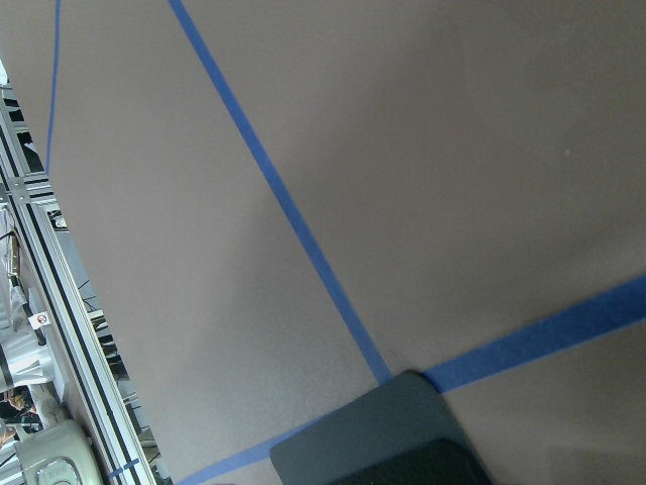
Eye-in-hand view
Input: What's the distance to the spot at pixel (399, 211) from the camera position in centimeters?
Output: 17.5 centimetres
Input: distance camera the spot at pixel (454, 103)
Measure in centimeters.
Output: 14.8 centimetres
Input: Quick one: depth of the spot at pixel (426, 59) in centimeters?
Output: 15.1 centimetres
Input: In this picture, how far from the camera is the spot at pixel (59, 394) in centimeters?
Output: 113.4 centimetres
